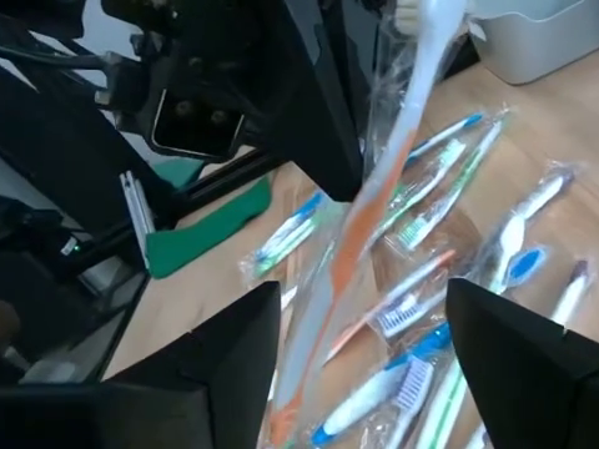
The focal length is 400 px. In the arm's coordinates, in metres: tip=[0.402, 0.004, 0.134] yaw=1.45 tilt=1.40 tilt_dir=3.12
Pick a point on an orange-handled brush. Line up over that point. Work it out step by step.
Orange-handled brush: at (377, 198)
Spot straight below the gripper: below the image
Offset right in the image ≈ 0.011 m
Offset up in the image ≈ 0.017 m
Image right, in the arm's axes = (cos(yaw), sin(yaw)) = (cos(1.45), sin(1.45)) = (0.121, 0.993)
Image up, in the arm's axes = (-sin(yaw), cos(yaw)) = (-0.993, 0.121)
Move = offset right * image right + offset up * image up = 0.011 * (0.121, 0.993) + 0.017 * (-0.993, 0.121) = (-0.016, 0.013) m
Target = tip + move = (0.402, 0.004) + (-0.016, 0.013) = (0.386, 0.017) m
Length of the move = sqrt((-0.016)^2 + 0.013^2) = 0.021 m
Lined up before moving (within 0.02 m)? 0.021 >= 0.02, so no
